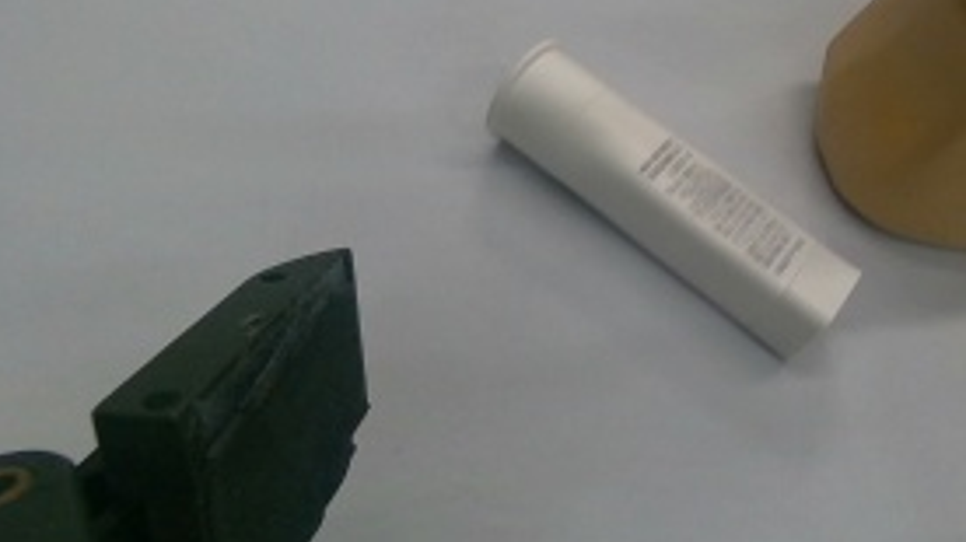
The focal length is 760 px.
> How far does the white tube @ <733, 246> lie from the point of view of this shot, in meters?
0.165m.
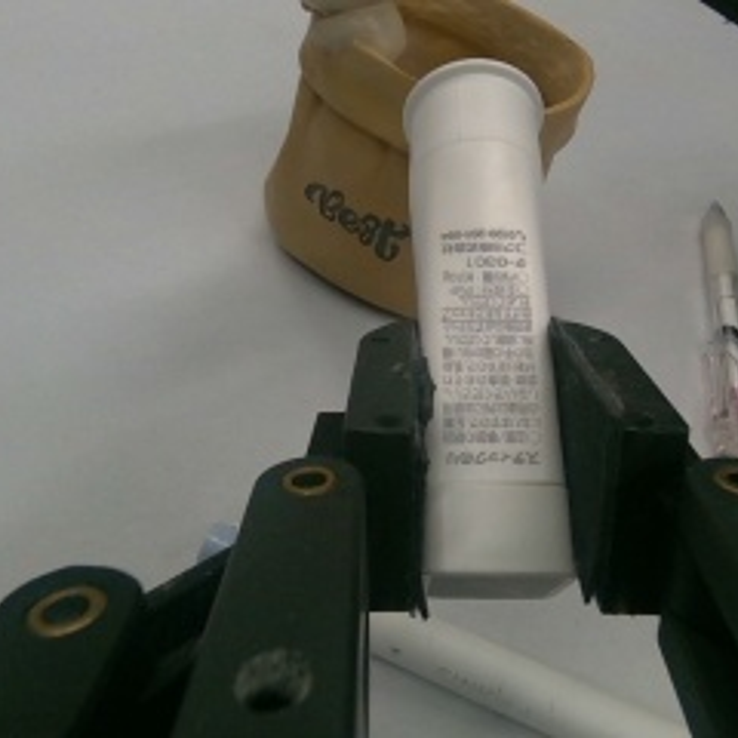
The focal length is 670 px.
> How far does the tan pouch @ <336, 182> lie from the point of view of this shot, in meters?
0.184m.
